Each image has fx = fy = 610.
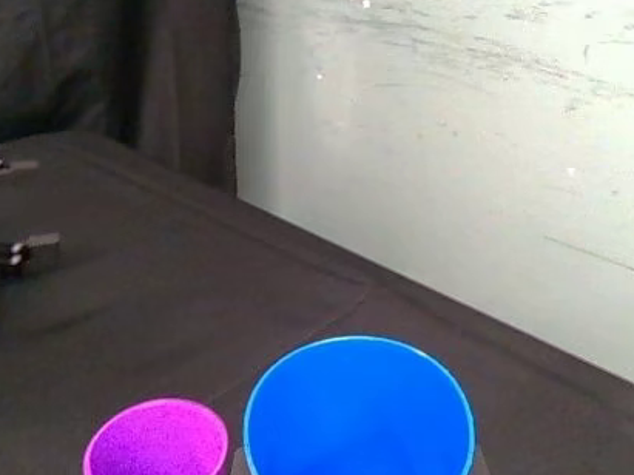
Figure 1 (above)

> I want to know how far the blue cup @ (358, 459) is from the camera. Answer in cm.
19.3 centimetres
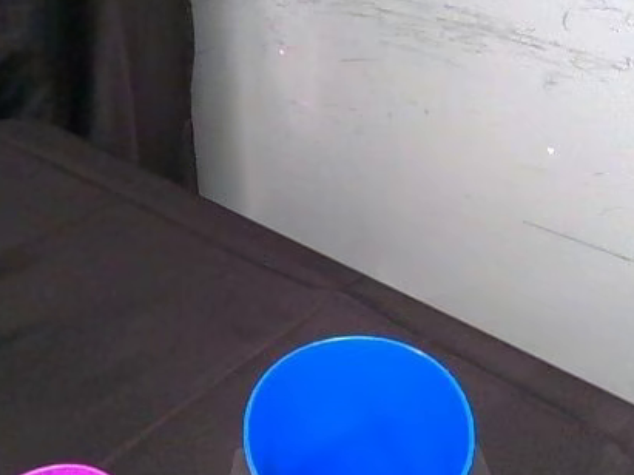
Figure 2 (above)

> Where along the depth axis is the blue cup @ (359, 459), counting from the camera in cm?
19.3 centimetres
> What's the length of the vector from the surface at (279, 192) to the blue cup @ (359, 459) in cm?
78.8 centimetres
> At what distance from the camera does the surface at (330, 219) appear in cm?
90.8 centimetres
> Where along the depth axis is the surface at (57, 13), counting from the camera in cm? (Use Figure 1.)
78.7 centimetres
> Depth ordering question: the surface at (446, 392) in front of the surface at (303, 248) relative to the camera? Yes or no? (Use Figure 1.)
Yes
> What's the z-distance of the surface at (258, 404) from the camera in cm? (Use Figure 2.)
16.5 centimetres
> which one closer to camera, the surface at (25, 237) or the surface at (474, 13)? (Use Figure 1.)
The surface at (25, 237)
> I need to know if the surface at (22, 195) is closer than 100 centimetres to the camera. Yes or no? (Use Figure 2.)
Yes
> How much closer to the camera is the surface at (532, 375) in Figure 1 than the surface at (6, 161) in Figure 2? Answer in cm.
26.0 centimetres
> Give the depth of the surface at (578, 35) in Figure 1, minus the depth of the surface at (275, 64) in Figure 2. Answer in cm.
-23.3 centimetres
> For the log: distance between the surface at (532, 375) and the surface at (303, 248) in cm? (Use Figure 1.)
25.3 centimetres
